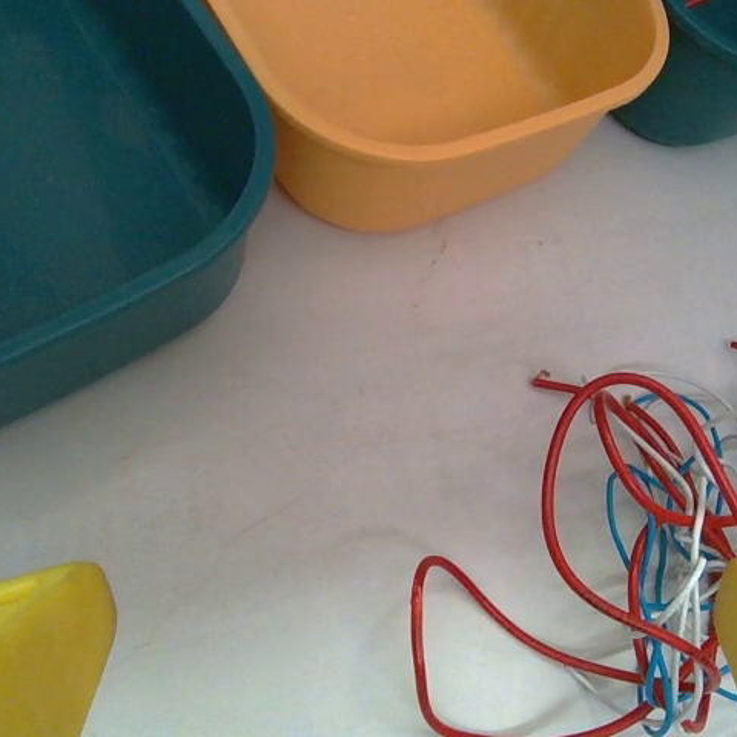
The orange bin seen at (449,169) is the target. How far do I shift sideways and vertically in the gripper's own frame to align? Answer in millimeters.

right 12, then up 45

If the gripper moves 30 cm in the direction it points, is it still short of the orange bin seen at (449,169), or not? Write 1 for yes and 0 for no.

0

